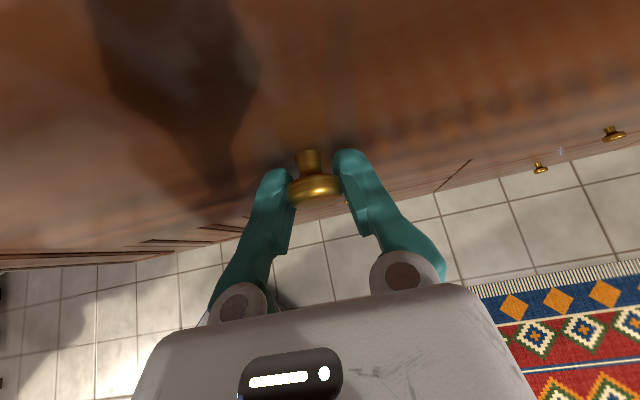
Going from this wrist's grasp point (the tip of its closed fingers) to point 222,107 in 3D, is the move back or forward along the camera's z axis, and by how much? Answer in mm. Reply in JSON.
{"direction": "back", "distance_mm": 53}

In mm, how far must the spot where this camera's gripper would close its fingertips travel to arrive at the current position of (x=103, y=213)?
123

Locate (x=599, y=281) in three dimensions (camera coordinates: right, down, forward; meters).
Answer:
(0.759, 0.221, 0.640)

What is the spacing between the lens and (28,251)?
16.60 inches

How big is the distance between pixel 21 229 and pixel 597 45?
0.894 ft

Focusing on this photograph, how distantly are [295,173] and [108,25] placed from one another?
95 mm

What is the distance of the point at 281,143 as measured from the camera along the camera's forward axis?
0.097m

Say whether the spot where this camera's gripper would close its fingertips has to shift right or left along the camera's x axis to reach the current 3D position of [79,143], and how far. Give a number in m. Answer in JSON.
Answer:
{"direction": "left", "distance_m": 0.072}

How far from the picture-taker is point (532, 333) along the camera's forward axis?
0.650 metres

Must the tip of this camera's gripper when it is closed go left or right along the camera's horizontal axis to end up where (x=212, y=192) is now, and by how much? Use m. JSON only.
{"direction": "left", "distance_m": 0.060}

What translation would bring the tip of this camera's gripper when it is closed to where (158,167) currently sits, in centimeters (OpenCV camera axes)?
(-6.4, -0.1, -2.6)

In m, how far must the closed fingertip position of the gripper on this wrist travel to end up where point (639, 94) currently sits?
0.174

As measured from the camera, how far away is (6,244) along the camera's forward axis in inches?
6.02

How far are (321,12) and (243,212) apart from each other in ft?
0.551

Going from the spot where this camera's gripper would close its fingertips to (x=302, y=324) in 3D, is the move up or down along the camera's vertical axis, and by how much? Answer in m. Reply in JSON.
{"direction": "down", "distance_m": 0.037}

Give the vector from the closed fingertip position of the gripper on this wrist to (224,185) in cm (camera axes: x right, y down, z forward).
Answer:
(-5.0, 0.4, 0.7)

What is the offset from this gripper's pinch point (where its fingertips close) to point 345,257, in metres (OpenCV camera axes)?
(0.089, 0.207, 0.677)

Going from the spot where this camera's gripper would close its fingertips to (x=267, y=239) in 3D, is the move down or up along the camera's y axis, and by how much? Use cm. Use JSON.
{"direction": "down", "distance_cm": 2.8}

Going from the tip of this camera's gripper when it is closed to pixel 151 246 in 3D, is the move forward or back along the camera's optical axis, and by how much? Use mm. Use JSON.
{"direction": "forward", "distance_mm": 490}

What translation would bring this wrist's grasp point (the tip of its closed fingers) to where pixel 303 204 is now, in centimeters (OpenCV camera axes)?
(-0.5, 1.4, -1.7)
